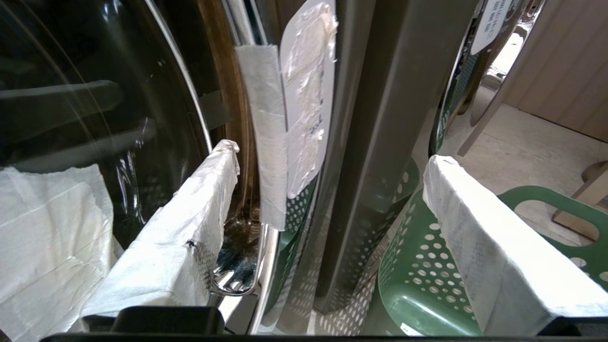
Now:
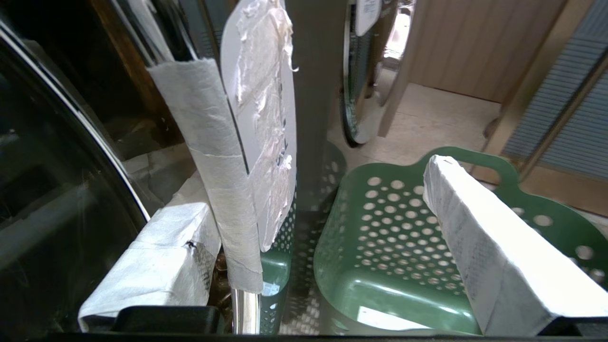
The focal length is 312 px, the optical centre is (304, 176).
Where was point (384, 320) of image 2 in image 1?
out of view
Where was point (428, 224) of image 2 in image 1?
hidden
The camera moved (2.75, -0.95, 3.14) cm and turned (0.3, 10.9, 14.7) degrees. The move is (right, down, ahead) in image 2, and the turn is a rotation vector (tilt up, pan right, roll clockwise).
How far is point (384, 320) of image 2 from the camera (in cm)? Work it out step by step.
In image 1: out of view, so can't triangulate
Depth by eye ≈ 62.8 cm
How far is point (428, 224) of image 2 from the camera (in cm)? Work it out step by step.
In image 1: hidden, so can't triangulate
Depth by eye ≈ 50.6 cm
